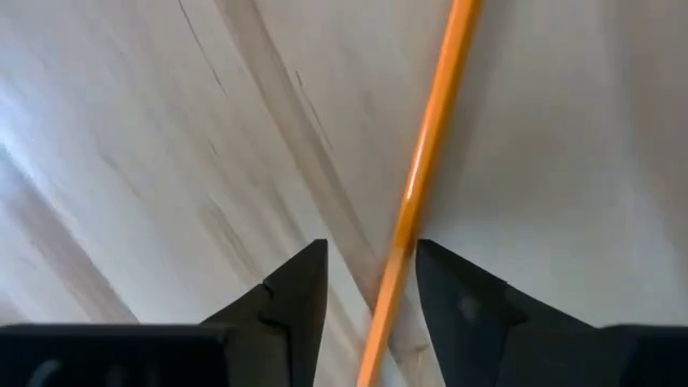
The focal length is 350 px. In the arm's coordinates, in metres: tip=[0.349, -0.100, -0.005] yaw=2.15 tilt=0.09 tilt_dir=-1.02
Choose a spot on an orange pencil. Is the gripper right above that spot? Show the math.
Orange pencil: pixel (369, 370)
Going straight down, the gripper lands at: (378, 241)
Error right in the picture ~ -0.001 m
Error up in the picture ~ -0.055 m
Picture right, in the arm's axes = (cos(yaw), sin(yaw)) = (cos(2.15), sin(2.15)) = (-0.547, 0.837)
Picture up, in the arm's axes = (-sin(yaw), cos(yaw)) = (-0.837, -0.547)
Move = error right * picture right + error up * picture up = -0.001 * (-0.547, 0.837) + (-0.055) * (-0.837, -0.547) = (0.047, 0.029) m
Goal = tip + move = (0.349, -0.100) + (0.047, 0.029) = (0.396, -0.071) m
Distance to move = sqrt(0.047**2 + 0.029**2) = 0.055 m
Lined up (within 0.02 m)? 0.055 >= 0.02, so no
